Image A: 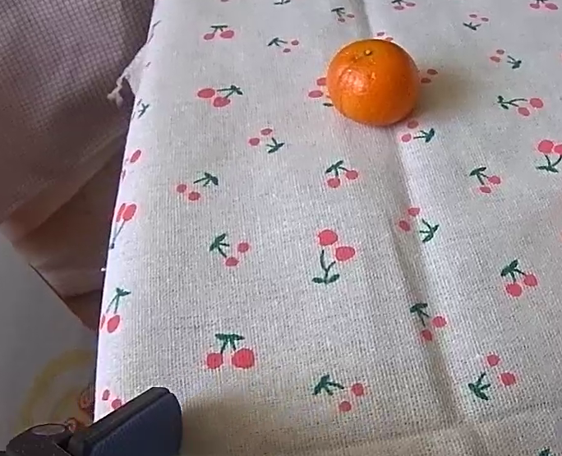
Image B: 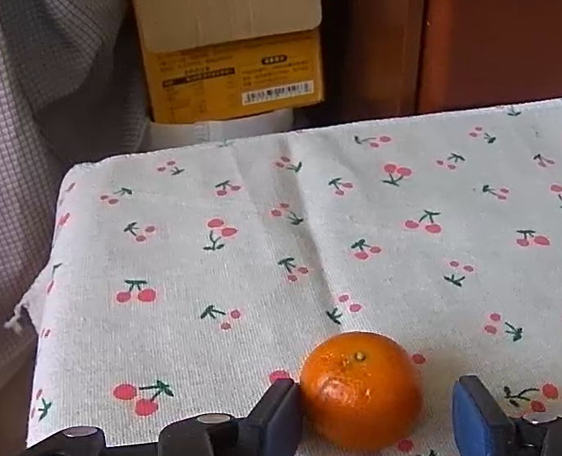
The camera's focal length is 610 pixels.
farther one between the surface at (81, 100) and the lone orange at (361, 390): the surface at (81, 100)
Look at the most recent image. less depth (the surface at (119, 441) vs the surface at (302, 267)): the surface at (119, 441)
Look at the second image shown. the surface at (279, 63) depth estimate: 428 millimetres
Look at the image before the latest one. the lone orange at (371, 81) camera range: 199 millimetres
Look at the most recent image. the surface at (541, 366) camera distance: 176 millimetres
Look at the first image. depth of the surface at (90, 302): 581 millimetres
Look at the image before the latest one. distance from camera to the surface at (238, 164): 212 millimetres
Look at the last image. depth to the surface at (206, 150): 285 millimetres
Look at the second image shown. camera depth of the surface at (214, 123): 442 millimetres
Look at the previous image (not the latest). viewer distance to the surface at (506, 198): 185 millimetres
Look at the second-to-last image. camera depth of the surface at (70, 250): 541 millimetres
